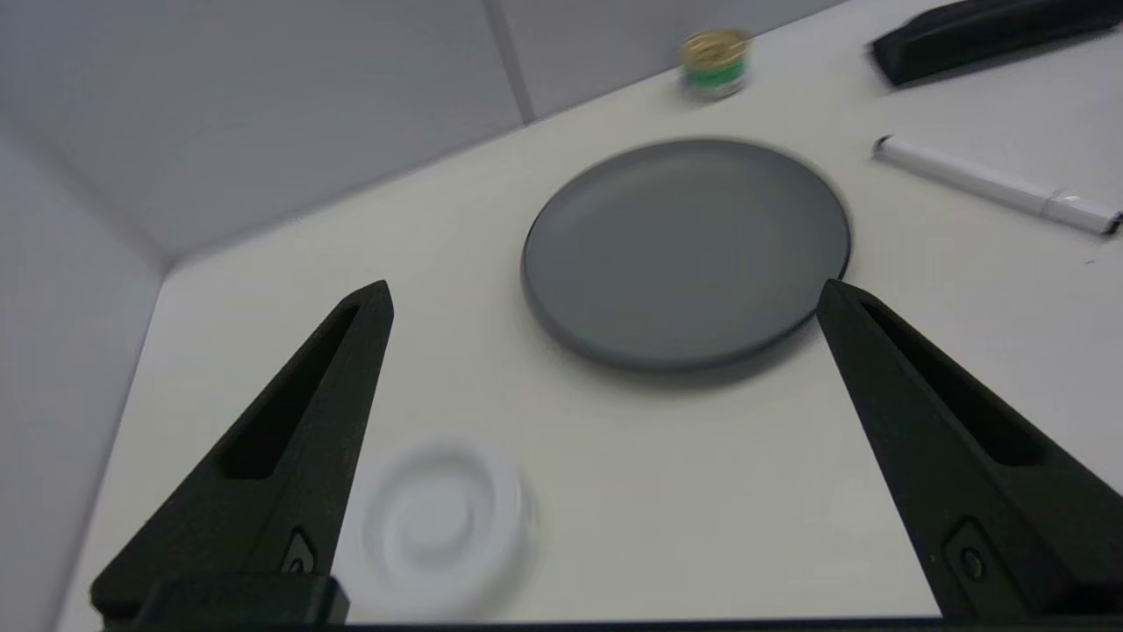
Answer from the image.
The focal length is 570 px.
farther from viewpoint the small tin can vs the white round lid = small tin can
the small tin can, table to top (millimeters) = 38
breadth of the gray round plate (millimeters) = 219
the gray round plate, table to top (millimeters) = 20
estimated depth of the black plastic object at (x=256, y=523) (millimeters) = 67
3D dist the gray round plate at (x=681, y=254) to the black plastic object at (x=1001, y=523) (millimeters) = 343
